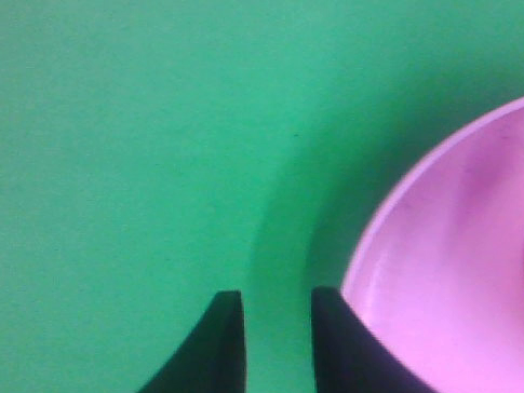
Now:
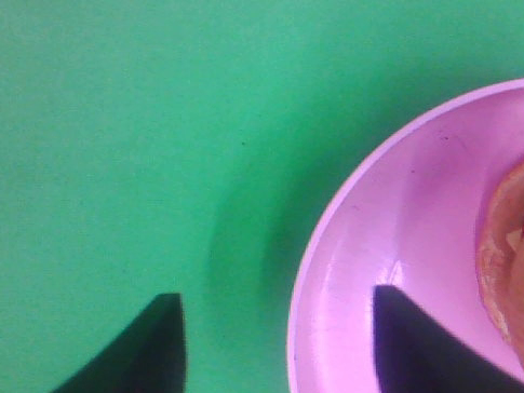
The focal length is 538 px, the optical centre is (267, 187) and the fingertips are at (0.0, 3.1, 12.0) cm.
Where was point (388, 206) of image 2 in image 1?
[440, 206]
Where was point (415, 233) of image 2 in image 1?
[466, 234]
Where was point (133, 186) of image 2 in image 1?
[184, 175]
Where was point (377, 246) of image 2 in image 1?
[427, 246]
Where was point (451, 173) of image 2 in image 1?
[507, 173]
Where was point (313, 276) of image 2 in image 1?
[362, 274]
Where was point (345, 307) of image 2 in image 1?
[391, 306]
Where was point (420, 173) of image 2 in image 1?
[475, 172]
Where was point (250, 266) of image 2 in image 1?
[293, 261]
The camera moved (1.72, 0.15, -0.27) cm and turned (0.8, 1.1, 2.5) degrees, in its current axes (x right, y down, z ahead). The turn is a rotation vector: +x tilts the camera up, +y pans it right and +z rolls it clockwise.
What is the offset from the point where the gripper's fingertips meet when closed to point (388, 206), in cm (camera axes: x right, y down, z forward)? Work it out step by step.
In image 1: (440, 206)
Lens distortion: small
Without the rotation = (440, 206) rotated by (-0.8, -1.1, -2.5) degrees = (430, 206)
Shift in x = 430 - 388 = 42 px
Pixels from centre = 430 - 267 = 163 px
Depth = (focal length · move right - pixels from centre · move ahead) / shift = (538 · 1.72 - 163 · (-0.27)) / 42 = (925.36 - (-44.01)) / 42 = 969.37 / 42 = 23.1 cm
Right of the camera = (x - centre x) · depth / focal length = (388 - 267) · 23.1 / 538 = 5.2 cm
Down from the camera = (y - centre y) · depth / focal length = (206 - 187) · 23.1 / 538 = 0.8 cm
Offset = (right, down, depth) - fingertips = (5.2, 0.8, 23.1) - (0.0, 3.1, 12.0) = (5.2, -2.3, 11.1) cm
If I closed now, would that point be between the fingertips? no
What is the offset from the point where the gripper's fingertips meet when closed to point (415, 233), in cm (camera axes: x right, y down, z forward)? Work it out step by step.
In image 1: (466, 234)
Lens distortion: small
Without the rotation = (466, 234) rotated by (-0.8, -1.1, -2.5) degrees = (457, 233)
Shift in x = 457 - 415 = 42 px
Pixels from centre = 457 - 267 = 190 px
Depth = (focal length · move right - pixels from centre · move ahead) / shift = (538 · 1.72 - 190 · (-0.27)) / 42 = (925.36 - (-51.3)) / 42 = 976.66 / 42 = 23.3 cm
Right of the camera = (x - centre x) · depth / focal length = (415 - 267) · 23.3 / 538 = 6.4 cm
Down from the camera = (y - centre y) · depth / focal length = (233 - 187) · 23.3 / 538 = 2.0 cm
Offset = (right, down, depth) - fingertips = (6.4, 2.0, 23.3) - (0.0, 3.1, 12.0) = (6.4, -1.1, 11.3) cm
If I closed now, would that point be between the fingertips? no
